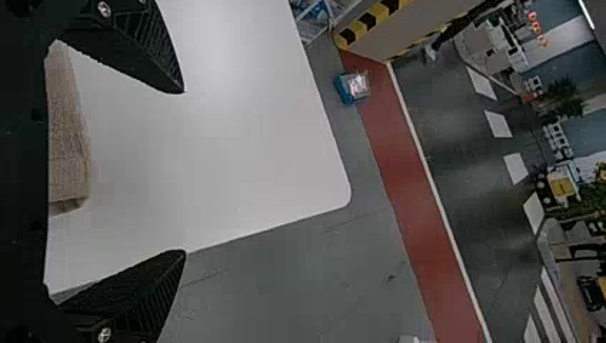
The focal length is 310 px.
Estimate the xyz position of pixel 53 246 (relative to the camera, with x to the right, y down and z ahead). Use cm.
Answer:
(-20.8, 6.2, 25.1)

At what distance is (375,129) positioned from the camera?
2.49m

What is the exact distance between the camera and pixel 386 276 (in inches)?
76.44

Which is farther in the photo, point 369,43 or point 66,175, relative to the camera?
point 369,43

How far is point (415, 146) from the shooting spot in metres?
2.95

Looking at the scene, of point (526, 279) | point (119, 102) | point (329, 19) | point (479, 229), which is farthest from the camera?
point (526, 279)

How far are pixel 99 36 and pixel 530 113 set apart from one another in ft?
45.66

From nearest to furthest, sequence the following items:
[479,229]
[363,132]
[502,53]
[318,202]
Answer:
[318,202], [363,132], [479,229], [502,53]

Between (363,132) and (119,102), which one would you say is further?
(363,132)

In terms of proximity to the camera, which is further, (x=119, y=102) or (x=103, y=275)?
(x=119, y=102)

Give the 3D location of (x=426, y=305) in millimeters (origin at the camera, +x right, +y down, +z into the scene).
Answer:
(835, 948, 2167)

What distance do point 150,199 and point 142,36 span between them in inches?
8.34

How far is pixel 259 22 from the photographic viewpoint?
0.53m

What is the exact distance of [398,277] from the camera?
2028 millimetres

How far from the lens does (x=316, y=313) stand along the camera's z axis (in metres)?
1.46

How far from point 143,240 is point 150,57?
0.21 meters

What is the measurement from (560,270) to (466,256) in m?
3.99

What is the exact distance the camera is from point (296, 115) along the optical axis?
0.52m

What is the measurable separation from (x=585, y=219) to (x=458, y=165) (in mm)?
5138

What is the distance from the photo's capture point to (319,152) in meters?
0.53

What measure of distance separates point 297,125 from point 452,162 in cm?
350.3

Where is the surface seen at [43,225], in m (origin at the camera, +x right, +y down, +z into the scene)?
(-0.078, 0.016, 0.091)

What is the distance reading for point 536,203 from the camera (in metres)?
6.59
